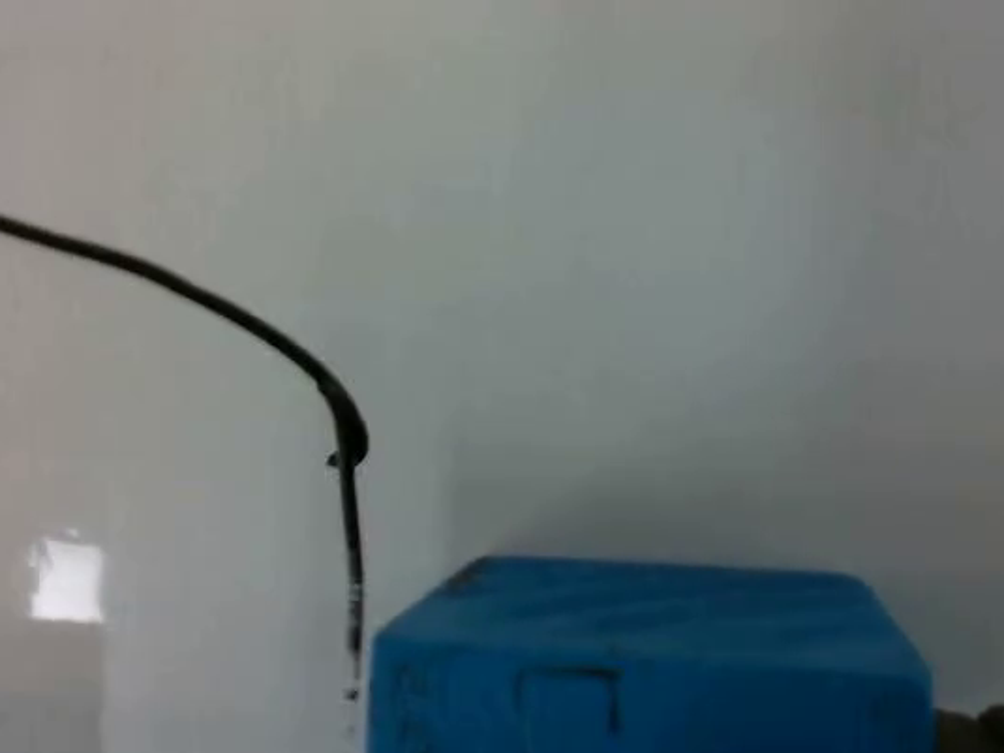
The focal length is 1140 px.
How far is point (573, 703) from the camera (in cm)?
10.0
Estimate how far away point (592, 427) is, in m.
0.150
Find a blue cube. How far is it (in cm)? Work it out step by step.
Location: (650, 731)
Endpoints: (368, 729), (933, 729)
Span in pixels = 933 - 368 = 565 px
Real span ≈ 4.9 cm
Distance = focal length × real span / span in pixels = 1140 × 4.9 / 565 = 9.9 cm
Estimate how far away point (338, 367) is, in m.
0.155
